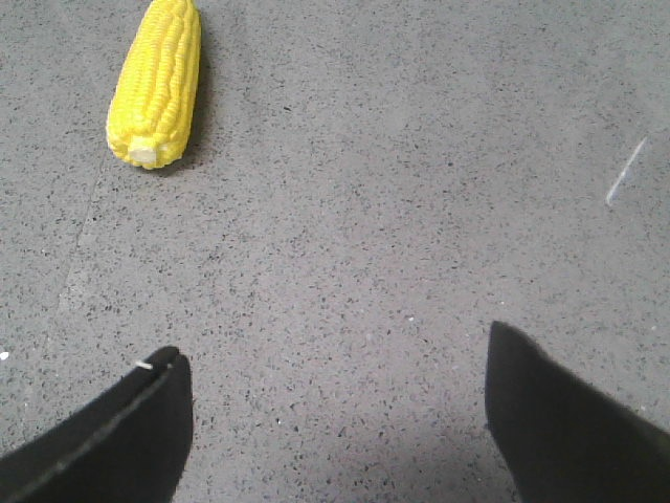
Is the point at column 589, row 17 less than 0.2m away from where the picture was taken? no
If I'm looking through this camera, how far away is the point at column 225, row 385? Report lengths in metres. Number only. 0.267
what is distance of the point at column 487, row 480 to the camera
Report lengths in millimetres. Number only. 242
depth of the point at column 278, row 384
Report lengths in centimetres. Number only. 26.7
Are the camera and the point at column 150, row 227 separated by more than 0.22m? yes
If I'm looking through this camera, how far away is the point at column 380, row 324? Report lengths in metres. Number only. 0.285
